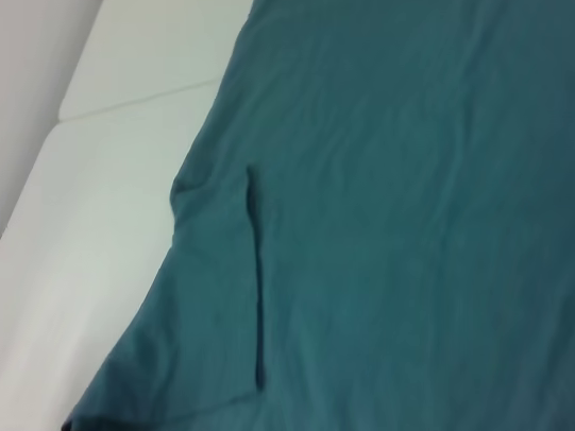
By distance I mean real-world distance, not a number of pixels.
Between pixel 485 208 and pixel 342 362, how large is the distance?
119mm

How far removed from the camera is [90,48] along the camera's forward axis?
90.4 centimetres

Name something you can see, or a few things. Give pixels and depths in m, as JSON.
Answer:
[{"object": "shirt", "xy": [413, 218], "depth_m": 0.384}]

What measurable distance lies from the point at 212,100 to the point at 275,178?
0.521 feet

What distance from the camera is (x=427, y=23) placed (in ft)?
1.464

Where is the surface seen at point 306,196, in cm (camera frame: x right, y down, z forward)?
(1.4, -1.3, 45.7)

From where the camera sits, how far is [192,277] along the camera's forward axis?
50.0 centimetres

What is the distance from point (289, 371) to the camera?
39.9 cm

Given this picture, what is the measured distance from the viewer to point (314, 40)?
53.2cm

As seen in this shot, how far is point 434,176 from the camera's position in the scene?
1.266ft

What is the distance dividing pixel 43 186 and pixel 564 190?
2.170 feet

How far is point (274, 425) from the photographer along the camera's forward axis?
1.277 ft

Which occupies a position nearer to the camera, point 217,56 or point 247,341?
point 247,341

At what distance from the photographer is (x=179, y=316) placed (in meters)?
0.486

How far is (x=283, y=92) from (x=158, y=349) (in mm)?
228

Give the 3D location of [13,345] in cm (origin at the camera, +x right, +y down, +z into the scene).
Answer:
(-29.0, 13.8, 68.3)

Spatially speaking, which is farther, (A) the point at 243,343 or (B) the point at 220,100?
(B) the point at 220,100
